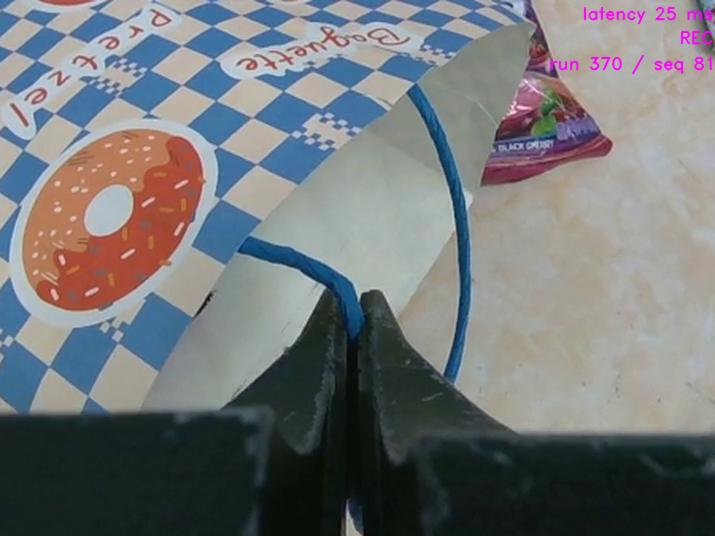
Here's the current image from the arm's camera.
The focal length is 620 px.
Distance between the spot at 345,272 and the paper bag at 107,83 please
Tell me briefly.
Best guess: 26.5 cm.
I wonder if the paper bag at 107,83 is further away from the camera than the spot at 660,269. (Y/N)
N
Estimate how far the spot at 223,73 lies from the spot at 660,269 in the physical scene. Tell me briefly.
About 37.6 cm apart.
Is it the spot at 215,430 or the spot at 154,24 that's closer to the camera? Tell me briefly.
The nearer one is the spot at 215,430.
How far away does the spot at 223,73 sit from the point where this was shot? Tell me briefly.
12.1 cm or so.
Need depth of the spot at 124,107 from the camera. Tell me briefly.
The camera is 11.8 cm from the spot at 124,107.
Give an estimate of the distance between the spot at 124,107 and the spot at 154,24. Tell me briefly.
Roughly 2.5 cm in a straight line.
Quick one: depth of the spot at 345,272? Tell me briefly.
Approximately 38.1 cm.
